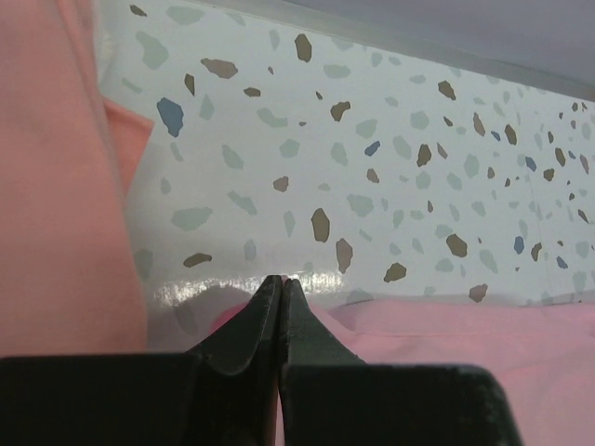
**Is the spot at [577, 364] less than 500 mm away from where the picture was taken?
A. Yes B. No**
A

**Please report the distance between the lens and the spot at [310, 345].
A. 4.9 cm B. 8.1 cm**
B

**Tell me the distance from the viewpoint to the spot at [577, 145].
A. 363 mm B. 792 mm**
A

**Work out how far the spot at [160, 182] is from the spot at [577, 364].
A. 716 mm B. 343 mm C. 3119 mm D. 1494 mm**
B

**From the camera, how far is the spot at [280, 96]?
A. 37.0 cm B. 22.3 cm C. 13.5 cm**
B

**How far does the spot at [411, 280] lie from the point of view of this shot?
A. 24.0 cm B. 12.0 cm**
A

